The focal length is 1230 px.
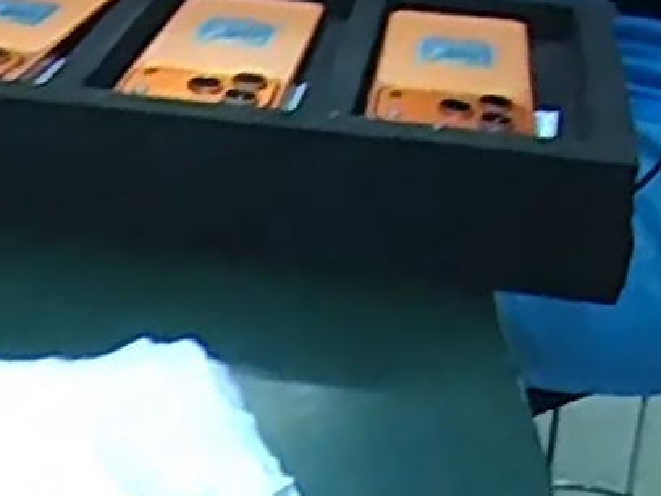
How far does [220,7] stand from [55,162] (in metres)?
0.186

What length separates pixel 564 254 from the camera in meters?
0.500

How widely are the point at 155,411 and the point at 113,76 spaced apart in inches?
8.03

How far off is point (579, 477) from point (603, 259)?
107.3cm

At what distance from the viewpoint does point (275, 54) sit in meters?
0.616

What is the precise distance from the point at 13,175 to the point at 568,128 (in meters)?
0.247

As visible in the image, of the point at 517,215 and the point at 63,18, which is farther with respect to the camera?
the point at 63,18

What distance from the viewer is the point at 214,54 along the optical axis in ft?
1.980

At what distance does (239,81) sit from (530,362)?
1.418 ft

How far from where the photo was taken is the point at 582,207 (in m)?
0.492

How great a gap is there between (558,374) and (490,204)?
45.8 cm

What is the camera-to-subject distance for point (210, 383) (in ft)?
1.449

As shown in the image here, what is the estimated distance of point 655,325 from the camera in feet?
3.064

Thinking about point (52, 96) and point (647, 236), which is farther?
point (647, 236)

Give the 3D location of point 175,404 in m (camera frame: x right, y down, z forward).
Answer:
(-0.053, 0.053, 0.422)

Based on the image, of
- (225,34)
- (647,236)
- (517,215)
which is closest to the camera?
(517,215)

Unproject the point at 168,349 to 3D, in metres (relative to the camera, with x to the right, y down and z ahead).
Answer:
(-0.059, 0.037, 0.457)

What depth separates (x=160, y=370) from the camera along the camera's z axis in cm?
44.2

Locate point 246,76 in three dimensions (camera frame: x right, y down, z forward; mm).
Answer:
(-39, -80, 573)

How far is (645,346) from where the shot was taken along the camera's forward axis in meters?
0.937

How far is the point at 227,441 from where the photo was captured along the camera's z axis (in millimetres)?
411

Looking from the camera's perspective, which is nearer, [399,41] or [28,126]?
[28,126]

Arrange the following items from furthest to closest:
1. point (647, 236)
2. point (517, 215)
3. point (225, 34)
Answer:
point (647, 236) > point (225, 34) > point (517, 215)
